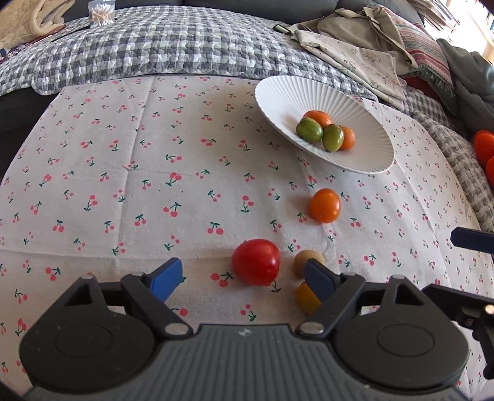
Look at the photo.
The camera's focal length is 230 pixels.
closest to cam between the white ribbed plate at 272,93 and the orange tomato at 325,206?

The orange tomato is closer to the camera.

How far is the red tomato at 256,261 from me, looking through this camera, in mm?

I'd say 151 mm.

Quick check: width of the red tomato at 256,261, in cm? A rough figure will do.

Around 4 cm across.

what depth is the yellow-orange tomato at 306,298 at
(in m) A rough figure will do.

The depth is 0.16 m.

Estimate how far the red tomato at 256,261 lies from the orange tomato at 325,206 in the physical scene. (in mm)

I get 102 mm.

